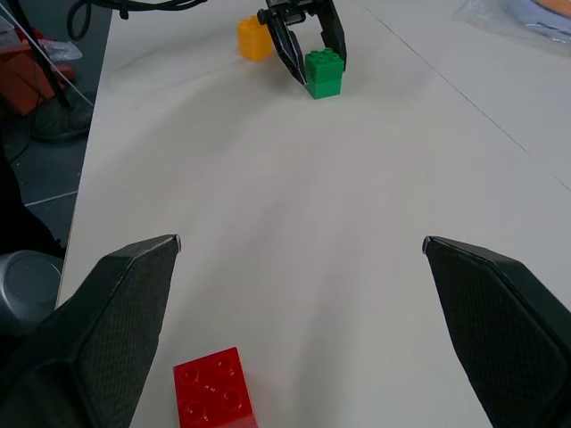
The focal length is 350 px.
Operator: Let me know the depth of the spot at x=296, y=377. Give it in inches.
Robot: 7.5
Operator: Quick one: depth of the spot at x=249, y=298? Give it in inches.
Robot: 8.8
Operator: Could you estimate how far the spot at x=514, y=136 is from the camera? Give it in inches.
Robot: 12.7
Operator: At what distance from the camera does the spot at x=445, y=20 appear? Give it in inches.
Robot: 19.5
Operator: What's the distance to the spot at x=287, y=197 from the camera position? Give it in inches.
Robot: 11.0
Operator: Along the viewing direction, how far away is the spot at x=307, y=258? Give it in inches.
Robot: 9.5
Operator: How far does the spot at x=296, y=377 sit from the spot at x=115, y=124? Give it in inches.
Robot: 12.2
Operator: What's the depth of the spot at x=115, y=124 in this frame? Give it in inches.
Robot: 14.3
